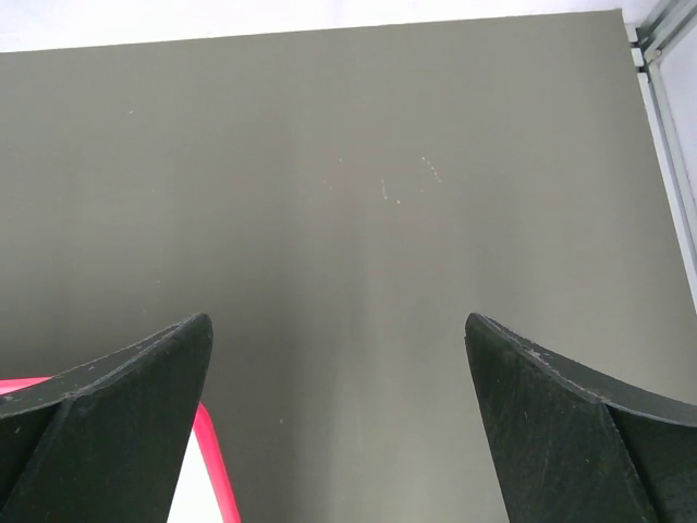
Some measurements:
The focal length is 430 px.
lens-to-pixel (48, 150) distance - 409 mm
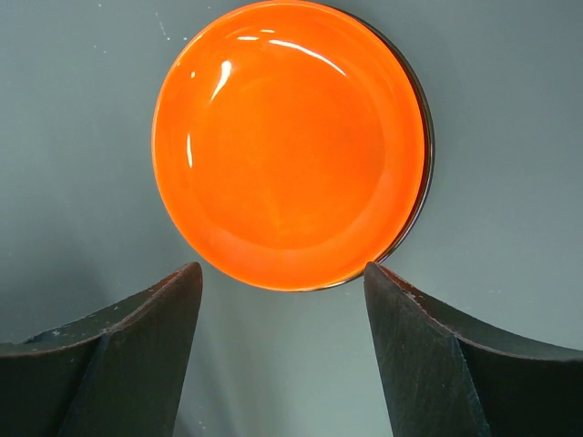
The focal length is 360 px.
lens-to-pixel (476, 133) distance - 187 mm
